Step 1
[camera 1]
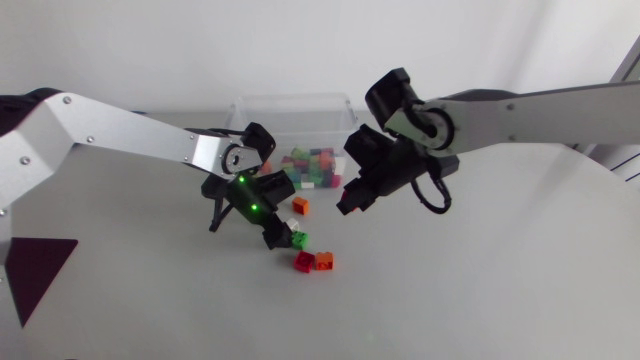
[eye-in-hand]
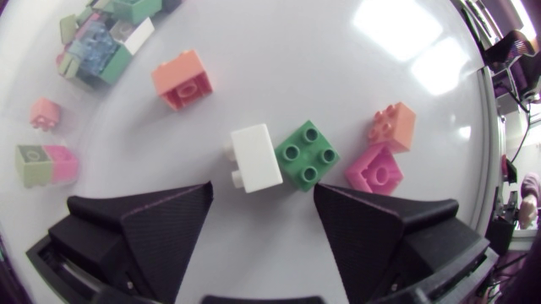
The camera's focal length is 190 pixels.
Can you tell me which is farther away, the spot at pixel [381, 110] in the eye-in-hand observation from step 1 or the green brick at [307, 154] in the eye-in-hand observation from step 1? spot at pixel [381, 110] in the eye-in-hand observation from step 1
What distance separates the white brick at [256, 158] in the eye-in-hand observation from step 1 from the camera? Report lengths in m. 0.094
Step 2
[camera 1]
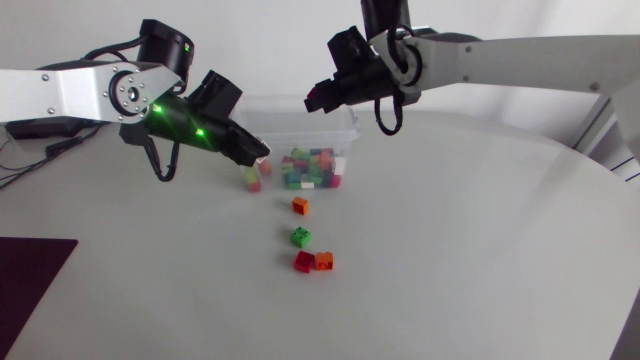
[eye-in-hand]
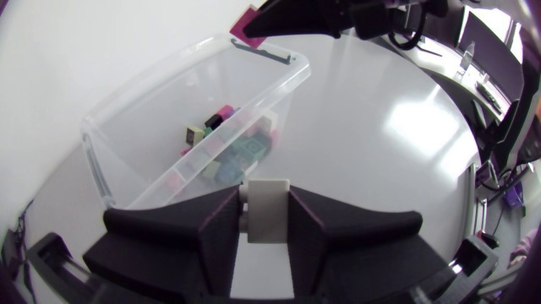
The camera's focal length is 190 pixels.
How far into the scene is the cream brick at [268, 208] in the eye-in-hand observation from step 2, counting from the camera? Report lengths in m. 0.086
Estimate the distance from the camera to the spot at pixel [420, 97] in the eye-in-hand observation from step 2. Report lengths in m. 0.484
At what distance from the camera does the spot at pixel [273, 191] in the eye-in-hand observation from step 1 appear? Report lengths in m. 0.122
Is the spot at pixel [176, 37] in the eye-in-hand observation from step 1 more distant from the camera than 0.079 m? yes
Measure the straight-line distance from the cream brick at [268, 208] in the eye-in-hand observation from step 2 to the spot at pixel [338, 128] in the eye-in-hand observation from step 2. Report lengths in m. 0.349
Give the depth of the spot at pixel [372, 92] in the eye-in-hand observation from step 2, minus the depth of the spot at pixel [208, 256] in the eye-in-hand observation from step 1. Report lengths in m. 0.370
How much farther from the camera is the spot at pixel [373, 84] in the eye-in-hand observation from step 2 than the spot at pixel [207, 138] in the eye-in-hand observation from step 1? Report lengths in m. 0.385
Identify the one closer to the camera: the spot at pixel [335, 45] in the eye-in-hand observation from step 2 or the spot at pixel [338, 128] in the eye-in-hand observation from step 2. spot at pixel [338, 128] in the eye-in-hand observation from step 2
